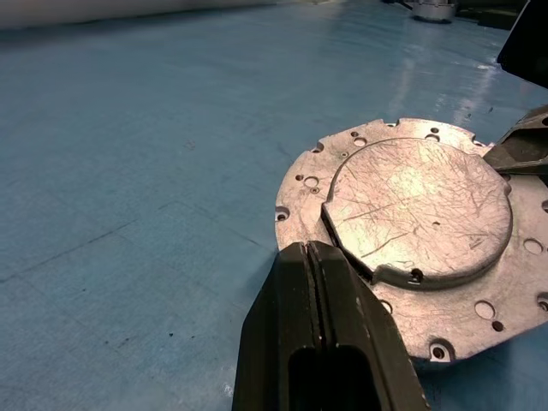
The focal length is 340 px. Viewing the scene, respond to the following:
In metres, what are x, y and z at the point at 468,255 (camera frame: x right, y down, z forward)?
(0.056, 0.013, 0.098)

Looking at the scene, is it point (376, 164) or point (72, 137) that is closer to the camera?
point (376, 164)

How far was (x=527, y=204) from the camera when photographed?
114mm

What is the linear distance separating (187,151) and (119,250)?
9.2 centimetres

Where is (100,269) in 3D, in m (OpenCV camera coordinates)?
(-0.074, 0.025, 0.140)

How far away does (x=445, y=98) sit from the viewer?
341 mm

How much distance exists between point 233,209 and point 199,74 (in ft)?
0.751

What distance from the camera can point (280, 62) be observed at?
0.402m

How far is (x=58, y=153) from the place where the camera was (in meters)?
0.207

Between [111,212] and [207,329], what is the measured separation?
0.275 ft

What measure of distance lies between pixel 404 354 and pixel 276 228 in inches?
2.51

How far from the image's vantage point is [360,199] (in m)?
0.115

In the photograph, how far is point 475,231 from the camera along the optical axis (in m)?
0.103

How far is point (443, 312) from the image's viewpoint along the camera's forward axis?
92 mm

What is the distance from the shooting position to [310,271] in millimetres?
82

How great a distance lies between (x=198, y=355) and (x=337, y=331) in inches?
2.80

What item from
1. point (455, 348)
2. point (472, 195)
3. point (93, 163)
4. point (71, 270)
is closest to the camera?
point (455, 348)

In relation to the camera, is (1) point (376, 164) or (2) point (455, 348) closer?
(2) point (455, 348)

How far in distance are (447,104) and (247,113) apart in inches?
7.94

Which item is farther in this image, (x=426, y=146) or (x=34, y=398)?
(x=426, y=146)

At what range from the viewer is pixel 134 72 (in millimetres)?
343

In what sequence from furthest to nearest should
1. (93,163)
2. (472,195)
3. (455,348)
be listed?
(93,163), (472,195), (455,348)

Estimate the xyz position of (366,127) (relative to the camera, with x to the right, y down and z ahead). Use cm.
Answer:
(4.0, -3.6, 14.6)
